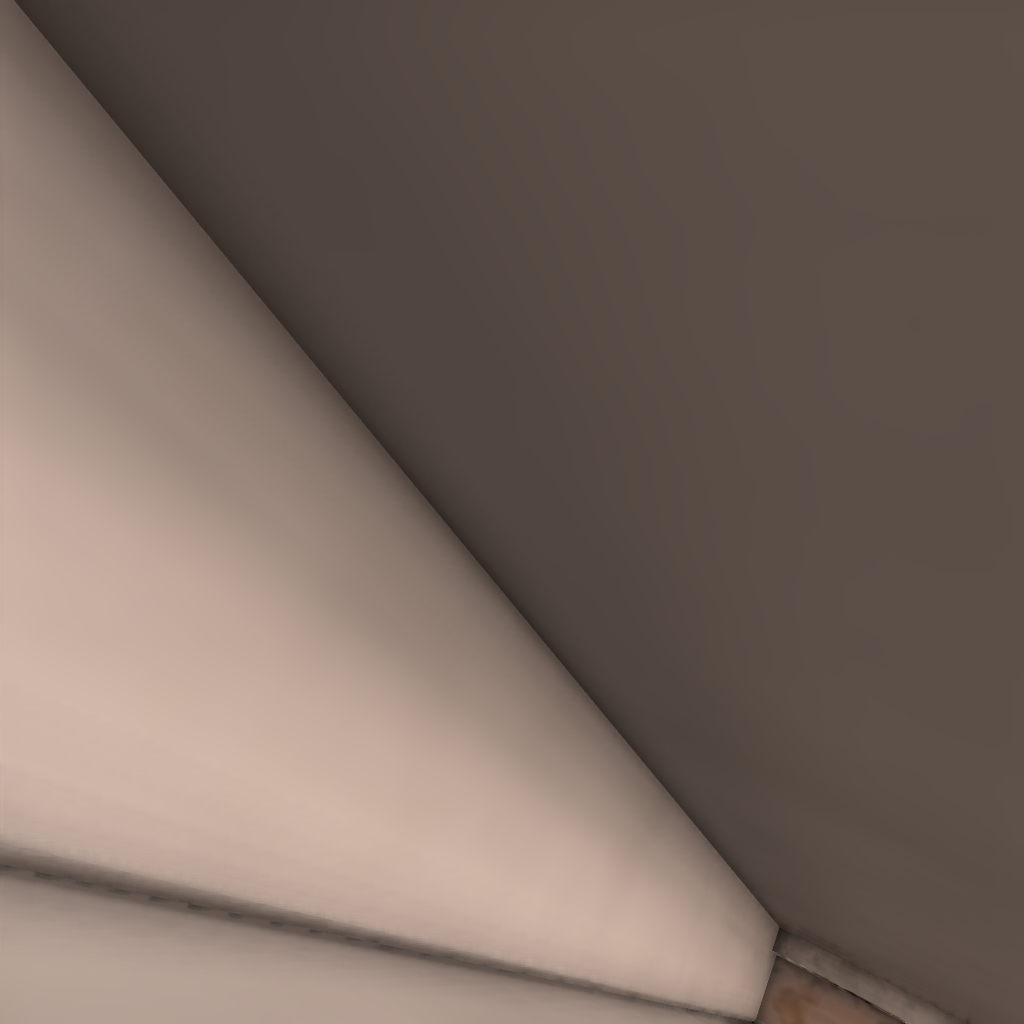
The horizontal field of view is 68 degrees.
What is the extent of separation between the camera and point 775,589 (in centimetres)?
21.8

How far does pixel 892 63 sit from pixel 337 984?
0.290 m

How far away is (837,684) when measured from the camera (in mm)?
257

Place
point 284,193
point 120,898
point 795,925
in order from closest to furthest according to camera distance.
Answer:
point 284,193, point 120,898, point 795,925

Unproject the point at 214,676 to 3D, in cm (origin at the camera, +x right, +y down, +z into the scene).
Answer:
(-9.1, 5.0, 23.2)

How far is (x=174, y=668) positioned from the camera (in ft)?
0.721

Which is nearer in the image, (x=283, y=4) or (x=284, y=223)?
(x=283, y=4)

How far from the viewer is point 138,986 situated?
17.4 centimetres

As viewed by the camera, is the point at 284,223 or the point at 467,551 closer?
the point at 284,223

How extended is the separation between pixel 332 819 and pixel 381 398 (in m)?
0.166

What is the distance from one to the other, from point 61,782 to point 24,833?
0.046ft

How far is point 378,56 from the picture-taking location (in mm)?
123

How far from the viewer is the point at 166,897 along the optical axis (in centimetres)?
24.1

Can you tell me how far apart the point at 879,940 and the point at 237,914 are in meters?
0.791

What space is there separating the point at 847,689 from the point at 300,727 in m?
0.189

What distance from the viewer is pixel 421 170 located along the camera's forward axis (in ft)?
0.461

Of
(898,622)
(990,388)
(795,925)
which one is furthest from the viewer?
(795,925)

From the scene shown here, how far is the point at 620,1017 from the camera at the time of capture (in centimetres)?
54.0

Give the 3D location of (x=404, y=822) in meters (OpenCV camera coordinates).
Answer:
(-0.047, 0.135, 0.331)

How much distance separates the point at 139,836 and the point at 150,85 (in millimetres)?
198

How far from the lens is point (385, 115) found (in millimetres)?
133

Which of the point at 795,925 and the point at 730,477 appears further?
the point at 795,925

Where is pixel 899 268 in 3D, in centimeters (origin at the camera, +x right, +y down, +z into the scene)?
(5.6, -3.5, 11.0)
